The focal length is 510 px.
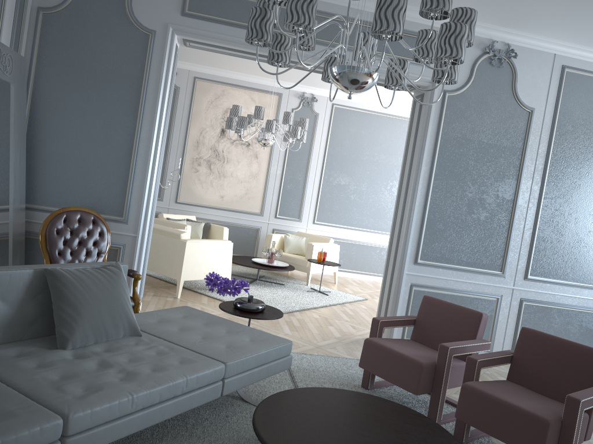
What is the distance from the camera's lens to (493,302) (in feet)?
14.3

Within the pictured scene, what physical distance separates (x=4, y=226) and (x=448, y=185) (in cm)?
328

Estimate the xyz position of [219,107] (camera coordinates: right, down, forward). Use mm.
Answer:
(-1113, -1529, 7448)

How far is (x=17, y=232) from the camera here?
3.50 m

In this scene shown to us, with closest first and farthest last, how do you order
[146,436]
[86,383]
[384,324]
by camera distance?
[86,383], [146,436], [384,324]

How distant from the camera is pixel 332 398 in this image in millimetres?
2417

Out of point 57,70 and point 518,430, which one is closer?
point 518,430

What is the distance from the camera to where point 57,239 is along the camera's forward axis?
11.2 feet

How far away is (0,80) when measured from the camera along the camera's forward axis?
10.4ft

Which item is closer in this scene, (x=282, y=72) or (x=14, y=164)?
(x=282, y=72)

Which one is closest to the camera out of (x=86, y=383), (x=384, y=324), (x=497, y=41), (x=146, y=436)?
(x=86, y=383)

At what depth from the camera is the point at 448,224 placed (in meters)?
4.24

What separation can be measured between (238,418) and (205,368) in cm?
54

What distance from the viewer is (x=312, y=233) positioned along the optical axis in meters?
7.79

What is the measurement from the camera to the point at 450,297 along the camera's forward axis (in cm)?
429

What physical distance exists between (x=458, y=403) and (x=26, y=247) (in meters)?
3.09

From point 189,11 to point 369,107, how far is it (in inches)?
174

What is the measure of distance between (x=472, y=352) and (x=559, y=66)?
270 cm

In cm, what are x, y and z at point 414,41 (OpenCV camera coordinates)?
(94, -137, 409)

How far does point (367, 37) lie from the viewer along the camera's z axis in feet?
8.79

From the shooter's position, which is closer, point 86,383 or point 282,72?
point 86,383

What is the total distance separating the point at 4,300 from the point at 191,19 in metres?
2.51

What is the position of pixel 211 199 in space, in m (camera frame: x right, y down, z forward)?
(-1.24, -0.20, 7.52)
